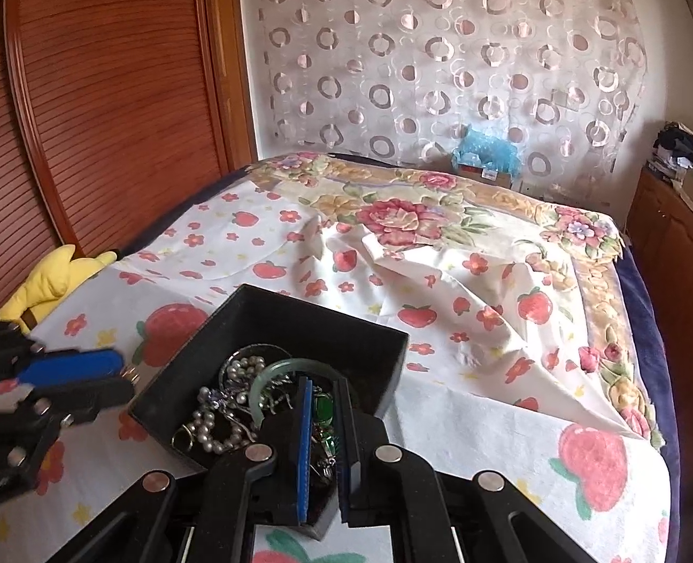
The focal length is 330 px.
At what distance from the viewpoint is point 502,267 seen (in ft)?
2.42

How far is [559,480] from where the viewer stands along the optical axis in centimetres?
16.1

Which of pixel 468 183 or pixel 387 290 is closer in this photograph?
pixel 387 290

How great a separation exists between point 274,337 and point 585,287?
2.866ft

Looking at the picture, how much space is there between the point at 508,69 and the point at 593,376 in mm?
1591

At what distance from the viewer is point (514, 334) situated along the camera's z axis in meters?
0.51

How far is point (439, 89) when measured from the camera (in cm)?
155.0

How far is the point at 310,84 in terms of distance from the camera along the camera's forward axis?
69.53 inches

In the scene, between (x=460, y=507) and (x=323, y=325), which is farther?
(x=323, y=325)

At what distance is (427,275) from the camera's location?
701 millimetres

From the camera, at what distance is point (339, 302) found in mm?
670

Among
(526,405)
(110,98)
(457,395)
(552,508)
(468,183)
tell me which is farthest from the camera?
(468,183)

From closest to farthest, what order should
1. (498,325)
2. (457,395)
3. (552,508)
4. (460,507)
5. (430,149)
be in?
(460,507) → (552,508) → (457,395) → (498,325) → (430,149)

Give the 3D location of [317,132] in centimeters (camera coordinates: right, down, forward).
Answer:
(-16.9, -96.3, 196.3)

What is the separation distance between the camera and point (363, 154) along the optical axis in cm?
196.0

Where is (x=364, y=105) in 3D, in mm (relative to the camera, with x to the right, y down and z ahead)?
(124, -1045, 1750)

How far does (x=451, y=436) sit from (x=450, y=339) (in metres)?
0.39

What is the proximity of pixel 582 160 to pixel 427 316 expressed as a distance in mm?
1579

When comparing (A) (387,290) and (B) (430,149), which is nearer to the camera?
(A) (387,290)

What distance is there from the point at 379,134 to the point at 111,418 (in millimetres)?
1959

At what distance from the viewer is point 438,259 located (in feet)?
2.57

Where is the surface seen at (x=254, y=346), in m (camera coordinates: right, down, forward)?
(-0.071, 0.051, 0.247)

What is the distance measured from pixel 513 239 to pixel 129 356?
97.4cm
